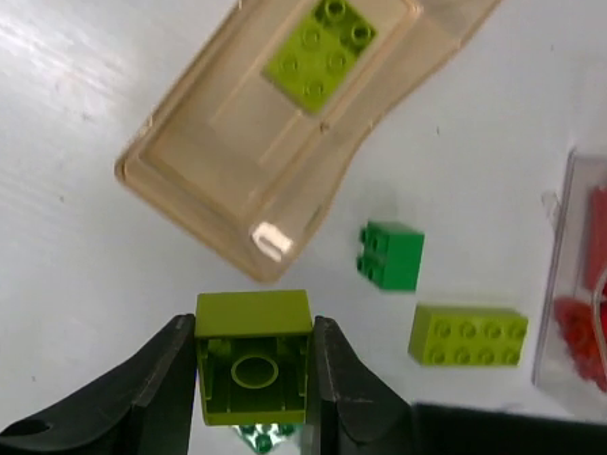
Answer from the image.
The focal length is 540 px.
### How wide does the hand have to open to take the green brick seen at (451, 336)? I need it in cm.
3.4 cm

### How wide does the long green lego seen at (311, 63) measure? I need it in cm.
3.1 cm

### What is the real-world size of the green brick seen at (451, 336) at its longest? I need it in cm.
6.5 cm

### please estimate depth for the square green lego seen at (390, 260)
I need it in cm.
27.0 cm

